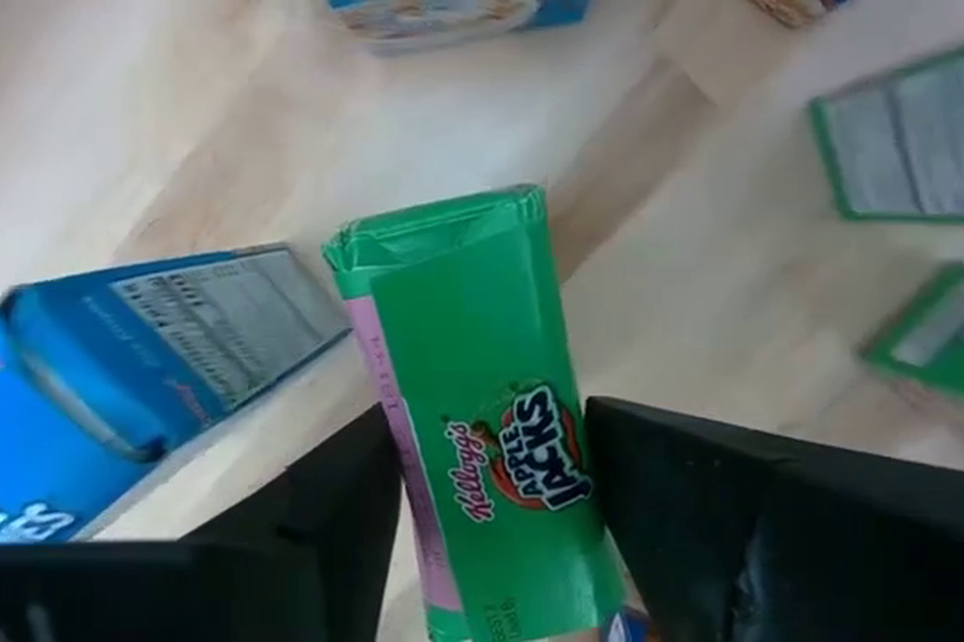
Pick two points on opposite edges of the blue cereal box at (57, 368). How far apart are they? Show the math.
Real size ~ 3.8 cm
Edge pixels: (5, 298), (140, 479)
Size in pixels = sqrt((140 - 5)**2 + (479 - 298)**2) = 226 px
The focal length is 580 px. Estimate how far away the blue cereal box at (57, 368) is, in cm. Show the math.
Distance from the camera = focal length * real size / size in pixels = 580 * 3.8 / 226 = 9.8 cm
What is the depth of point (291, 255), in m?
0.213
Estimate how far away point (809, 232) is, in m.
0.195
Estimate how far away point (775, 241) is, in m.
0.197
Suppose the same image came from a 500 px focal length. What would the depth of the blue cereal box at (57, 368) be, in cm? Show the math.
Distance from the camera = focal length * real size / size in pixels = 500 * 3.8 / 226 = 8.4 cm
